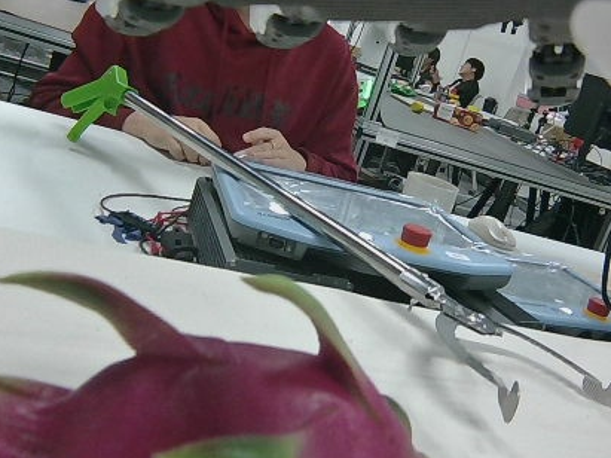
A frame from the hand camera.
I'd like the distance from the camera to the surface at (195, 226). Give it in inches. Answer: 28.3 inches
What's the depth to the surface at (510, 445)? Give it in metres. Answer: 0.403 metres
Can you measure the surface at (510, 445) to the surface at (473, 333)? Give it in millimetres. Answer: 152 millimetres
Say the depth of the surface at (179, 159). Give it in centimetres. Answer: 109.4 centimetres
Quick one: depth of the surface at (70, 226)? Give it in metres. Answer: 0.721 metres
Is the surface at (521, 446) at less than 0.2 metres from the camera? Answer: nope
